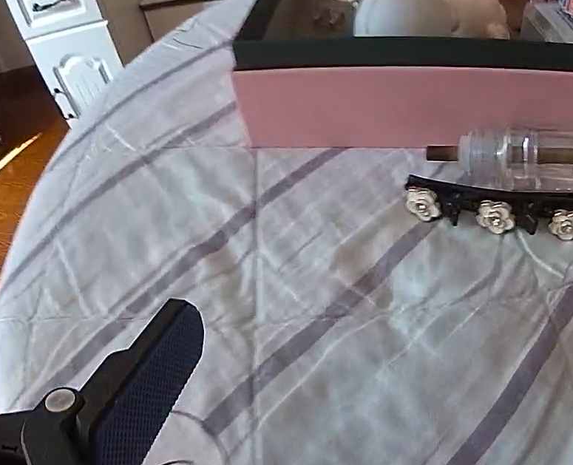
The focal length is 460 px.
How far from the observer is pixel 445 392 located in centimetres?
13.8

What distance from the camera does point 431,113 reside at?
0.186 metres

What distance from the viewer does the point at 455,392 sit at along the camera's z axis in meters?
0.137

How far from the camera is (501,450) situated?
121mm

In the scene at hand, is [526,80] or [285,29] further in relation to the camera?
[285,29]

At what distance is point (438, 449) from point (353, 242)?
8.7 cm

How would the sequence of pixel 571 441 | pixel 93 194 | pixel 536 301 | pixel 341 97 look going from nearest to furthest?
pixel 571 441 < pixel 536 301 < pixel 341 97 < pixel 93 194

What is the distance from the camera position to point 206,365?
0.161 metres

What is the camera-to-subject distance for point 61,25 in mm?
948

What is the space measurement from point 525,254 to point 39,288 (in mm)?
216

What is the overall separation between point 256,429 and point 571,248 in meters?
0.139

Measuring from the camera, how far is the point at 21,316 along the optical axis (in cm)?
18.8

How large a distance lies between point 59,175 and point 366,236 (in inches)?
7.04

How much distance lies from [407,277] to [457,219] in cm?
3.3

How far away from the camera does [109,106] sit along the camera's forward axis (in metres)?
0.270

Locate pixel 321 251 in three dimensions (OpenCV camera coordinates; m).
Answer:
(0.014, 0.008, 0.181)

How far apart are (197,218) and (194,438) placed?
0.096 meters

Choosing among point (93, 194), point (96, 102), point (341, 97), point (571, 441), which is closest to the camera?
point (571, 441)

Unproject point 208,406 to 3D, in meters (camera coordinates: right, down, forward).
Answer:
(-0.030, 0.061, 0.151)

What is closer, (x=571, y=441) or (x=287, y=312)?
(x=571, y=441)

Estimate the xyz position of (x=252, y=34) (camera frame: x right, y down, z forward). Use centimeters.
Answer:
(-1.9, -9.1, 19.9)

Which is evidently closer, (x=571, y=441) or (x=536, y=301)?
(x=571, y=441)

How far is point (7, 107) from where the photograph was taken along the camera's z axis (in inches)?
67.83
